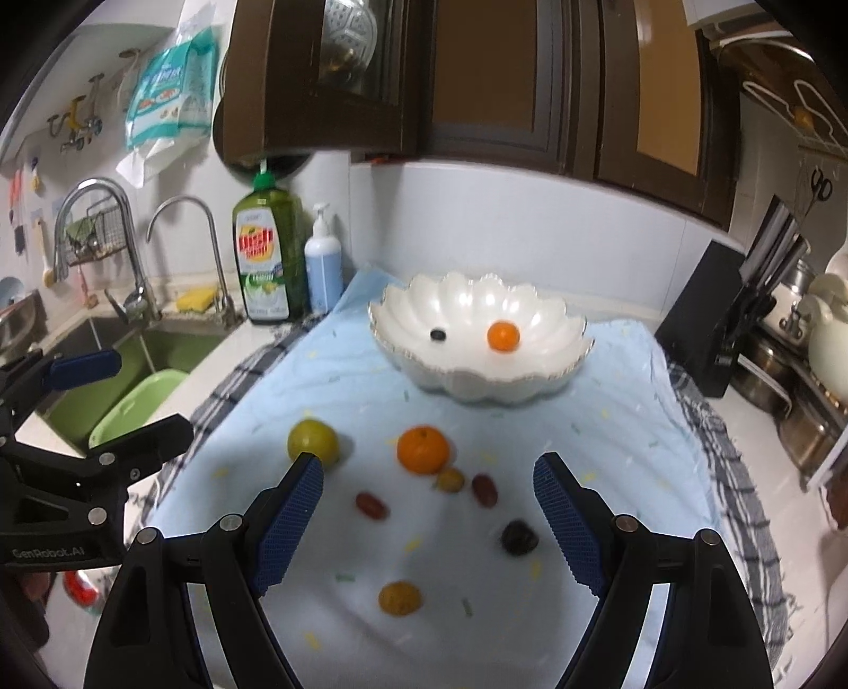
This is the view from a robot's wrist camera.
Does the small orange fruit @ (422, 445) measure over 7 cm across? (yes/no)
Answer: no
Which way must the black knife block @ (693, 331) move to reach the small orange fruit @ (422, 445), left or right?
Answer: left
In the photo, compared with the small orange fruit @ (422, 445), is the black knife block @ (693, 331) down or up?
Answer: up
